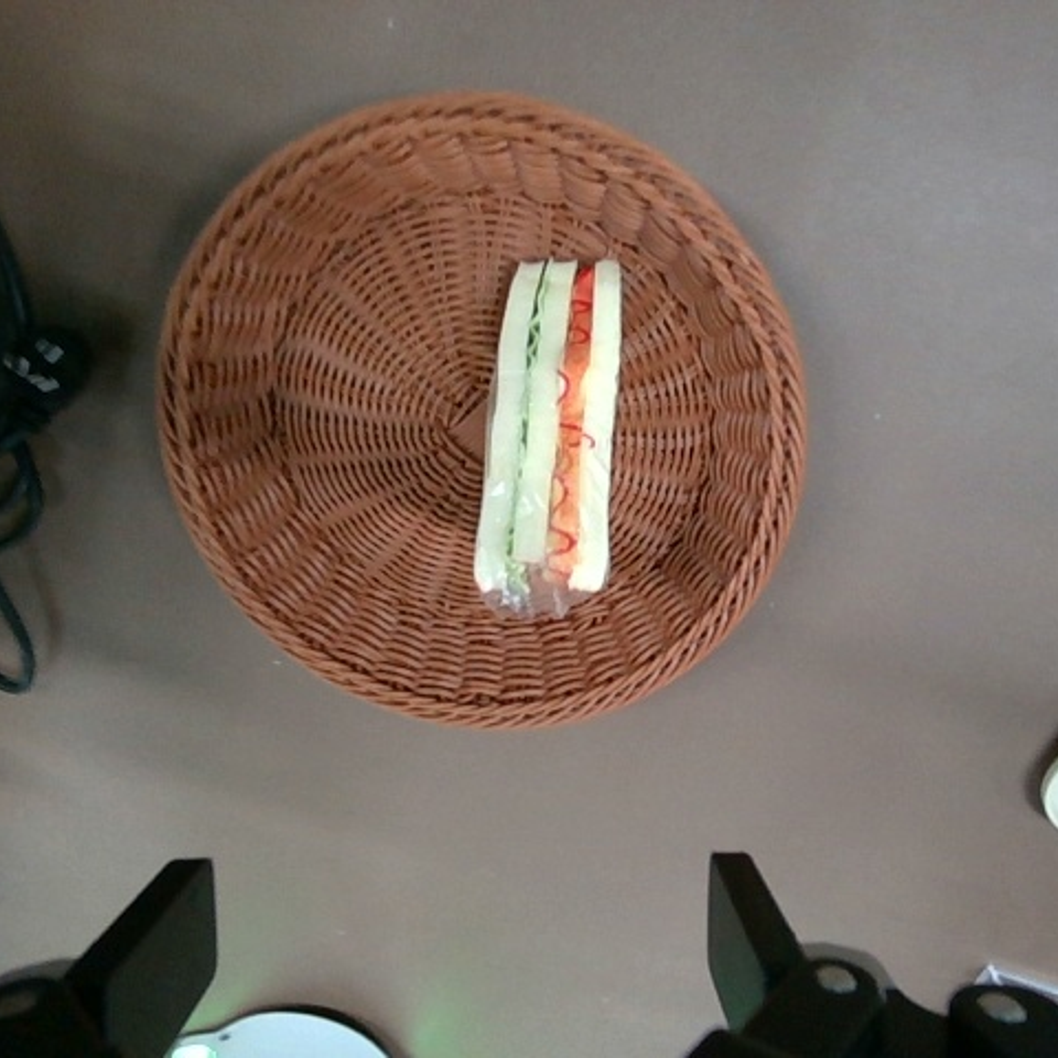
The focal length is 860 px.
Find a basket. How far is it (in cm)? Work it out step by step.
Location: (329, 340)
Edge pixels: (159, 411), (803, 411)
Size in pixels = 803 - 159 = 644 px
Physical size ≈ 28.7 cm
Distance from the camera = focal length * physical size / size in pixels = 860 * 28.7 / 644 = 38.3 cm
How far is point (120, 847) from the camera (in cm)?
55.6
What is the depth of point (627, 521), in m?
0.432
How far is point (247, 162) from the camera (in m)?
0.390
